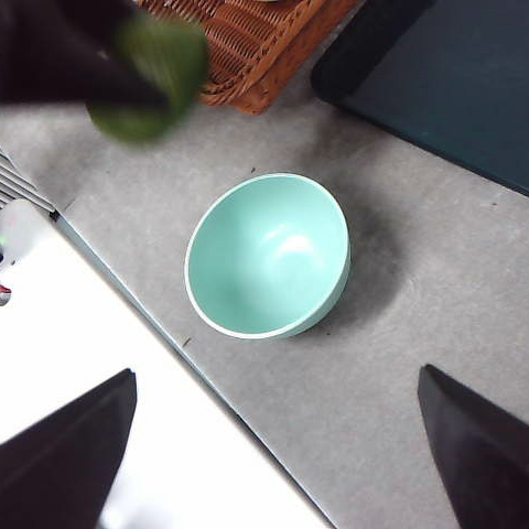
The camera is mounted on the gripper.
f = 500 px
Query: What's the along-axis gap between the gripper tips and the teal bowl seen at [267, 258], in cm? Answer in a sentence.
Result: The fingertips would draw even with the teal bowl seen at [267, 258] after a forward move of 26.0 cm.
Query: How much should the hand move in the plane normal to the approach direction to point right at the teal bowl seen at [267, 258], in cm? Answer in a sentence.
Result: The sideways and vertical offset from the gripper's axis to the teal bowl seen at [267, 258] is 0.9 cm to the left and 6.5 cm down.
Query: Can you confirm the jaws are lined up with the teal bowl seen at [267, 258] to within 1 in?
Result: no
